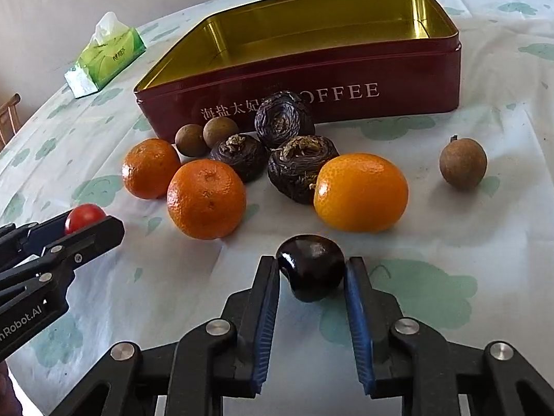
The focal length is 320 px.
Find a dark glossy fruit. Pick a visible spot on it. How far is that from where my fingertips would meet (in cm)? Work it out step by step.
Where the fingertips would meet: at (313, 273), depth ≈ 12.9 cm
Dark glossy fruit: at (310, 267), depth ≈ 11.4 cm
Ahead = object depth - fingertip depth = 11.4 - 12.9 = -1.5 cm
Right of the fingertips ≈ -0.1 cm
Down from the fingertips ≈ -0.6 cm
Straight-line distance = √(ahead² + right² + down²) = √((-1.5)² + (-0.1)² + (-0.6)²) = 1.6 cm
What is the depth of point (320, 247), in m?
0.118
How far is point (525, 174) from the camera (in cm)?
14.1
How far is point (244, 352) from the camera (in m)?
0.072
